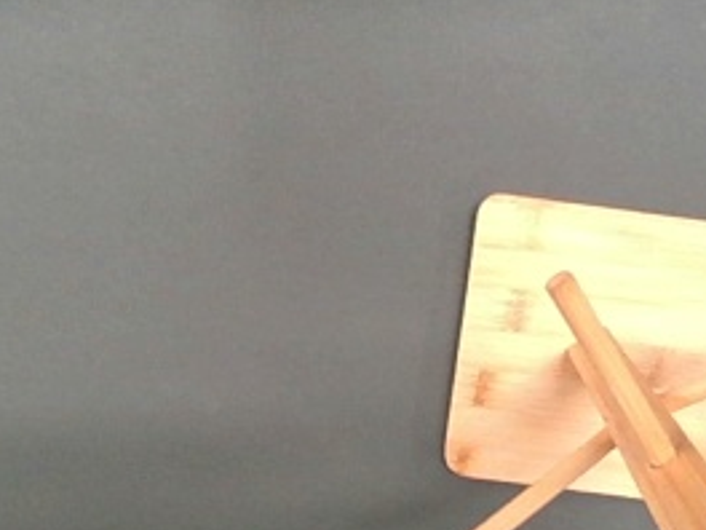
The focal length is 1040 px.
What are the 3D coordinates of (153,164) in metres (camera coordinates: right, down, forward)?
(-0.109, -0.055, 0.579)

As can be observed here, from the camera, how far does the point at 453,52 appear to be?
558 mm

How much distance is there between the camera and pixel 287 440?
0.595m

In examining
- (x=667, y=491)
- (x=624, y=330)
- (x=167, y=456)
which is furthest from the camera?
(x=167, y=456)

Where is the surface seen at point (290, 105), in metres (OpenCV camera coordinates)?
(-0.033, -0.086, 0.569)

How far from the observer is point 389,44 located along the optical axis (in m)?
0.560

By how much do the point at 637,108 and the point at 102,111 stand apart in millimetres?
290

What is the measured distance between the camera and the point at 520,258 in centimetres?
56.1

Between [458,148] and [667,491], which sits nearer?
[667,491]

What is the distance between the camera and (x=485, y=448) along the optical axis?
0.578 meters

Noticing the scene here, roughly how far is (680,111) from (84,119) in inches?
12.75

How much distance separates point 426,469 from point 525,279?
12.5cm

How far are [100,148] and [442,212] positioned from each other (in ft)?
0.628

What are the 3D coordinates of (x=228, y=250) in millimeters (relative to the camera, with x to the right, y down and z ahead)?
(-69, -8, 583)

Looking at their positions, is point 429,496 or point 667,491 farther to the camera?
point 429,496

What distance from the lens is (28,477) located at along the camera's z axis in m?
0.611

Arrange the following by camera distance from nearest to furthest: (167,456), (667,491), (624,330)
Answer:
(667,491), (624,330), (167,456)

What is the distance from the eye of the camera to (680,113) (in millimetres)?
552

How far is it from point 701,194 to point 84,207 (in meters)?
0.340

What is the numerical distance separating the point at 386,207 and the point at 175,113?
12.6 centimetres

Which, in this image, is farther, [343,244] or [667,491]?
[343,244]

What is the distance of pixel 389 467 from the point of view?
592 mm

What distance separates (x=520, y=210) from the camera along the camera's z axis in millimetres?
559
